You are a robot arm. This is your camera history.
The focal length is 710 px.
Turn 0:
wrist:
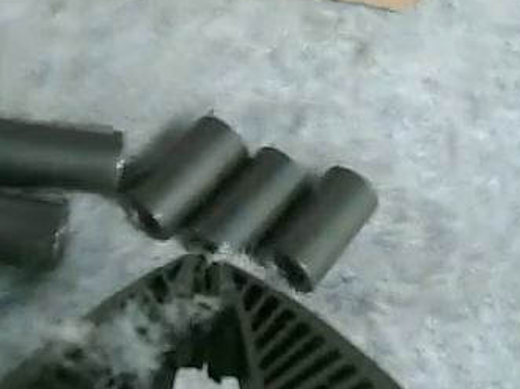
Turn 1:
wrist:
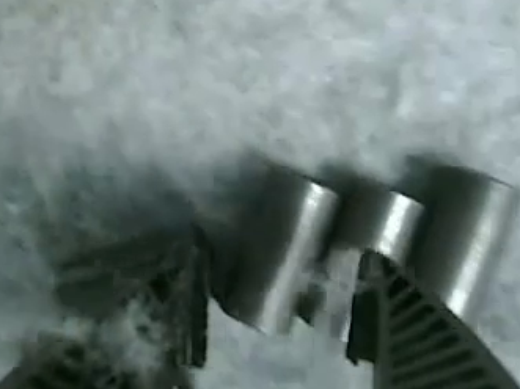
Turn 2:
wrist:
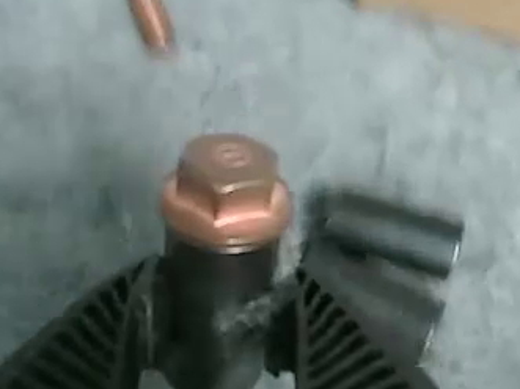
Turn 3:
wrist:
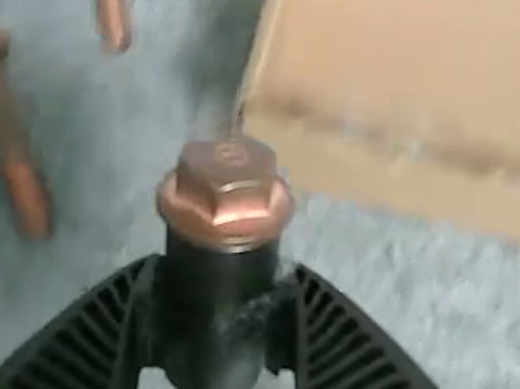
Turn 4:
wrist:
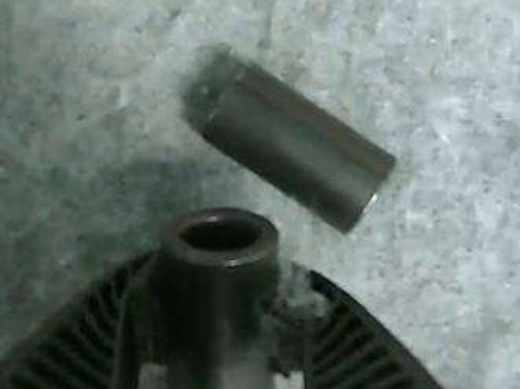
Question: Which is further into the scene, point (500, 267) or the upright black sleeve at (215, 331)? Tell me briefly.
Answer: I'd go with point (500, 267).

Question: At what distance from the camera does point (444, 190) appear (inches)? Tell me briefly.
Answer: The camera is 5.5 inches from point (444, 190).

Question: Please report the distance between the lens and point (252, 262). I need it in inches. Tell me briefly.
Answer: Roughly 4.0 inches.

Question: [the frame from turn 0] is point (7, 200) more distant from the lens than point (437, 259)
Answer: No.

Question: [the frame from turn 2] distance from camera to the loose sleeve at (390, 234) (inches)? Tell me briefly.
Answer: It's roughly 6.9 inches from the lens.

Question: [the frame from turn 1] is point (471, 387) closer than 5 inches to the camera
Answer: Yes.

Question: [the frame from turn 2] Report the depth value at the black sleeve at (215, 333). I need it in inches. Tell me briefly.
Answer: It's 4.5 inches away.

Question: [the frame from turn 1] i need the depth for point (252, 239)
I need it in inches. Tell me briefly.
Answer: It's 6.2 inches away.

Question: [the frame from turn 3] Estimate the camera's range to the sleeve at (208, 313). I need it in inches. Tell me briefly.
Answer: 4.4 inches.

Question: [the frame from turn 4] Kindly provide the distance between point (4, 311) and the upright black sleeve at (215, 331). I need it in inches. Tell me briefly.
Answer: About 1.9 inches apart.

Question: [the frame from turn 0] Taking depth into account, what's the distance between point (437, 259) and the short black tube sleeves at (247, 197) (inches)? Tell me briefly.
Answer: It comes to 2.3 inches.

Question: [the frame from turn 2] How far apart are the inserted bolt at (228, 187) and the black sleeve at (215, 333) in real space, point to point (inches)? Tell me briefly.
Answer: About 1.0 inches apart.

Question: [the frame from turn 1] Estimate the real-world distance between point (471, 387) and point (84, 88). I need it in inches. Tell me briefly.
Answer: Estimated: 4.5 inches.

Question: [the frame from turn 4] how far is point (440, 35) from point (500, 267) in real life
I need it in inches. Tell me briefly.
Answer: It comes to 1.9 inches.

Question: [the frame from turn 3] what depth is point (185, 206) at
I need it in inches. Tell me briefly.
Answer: It's roughly 4.3 inches from the lens.

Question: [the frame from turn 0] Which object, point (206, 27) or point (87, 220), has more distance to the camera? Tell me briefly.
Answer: Point (206, 27) is further away.

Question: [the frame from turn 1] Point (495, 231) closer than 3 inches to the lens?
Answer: No.

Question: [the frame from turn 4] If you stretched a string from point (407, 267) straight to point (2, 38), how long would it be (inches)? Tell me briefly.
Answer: Looks like 3.6 inches.

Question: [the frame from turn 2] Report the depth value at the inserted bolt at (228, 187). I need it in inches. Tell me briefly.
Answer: Estimated at 4.1 inches.

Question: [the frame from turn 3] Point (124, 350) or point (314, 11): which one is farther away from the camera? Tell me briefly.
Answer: Point (314, 11) is further.

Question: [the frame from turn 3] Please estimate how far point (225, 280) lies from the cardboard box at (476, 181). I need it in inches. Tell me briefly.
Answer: Around 4.4 inches.

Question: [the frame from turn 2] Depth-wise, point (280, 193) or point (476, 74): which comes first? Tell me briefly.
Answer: Point (280, 193), by the look of it.

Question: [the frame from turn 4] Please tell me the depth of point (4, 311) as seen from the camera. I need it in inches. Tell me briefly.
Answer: Estimated at 5.1 inches.

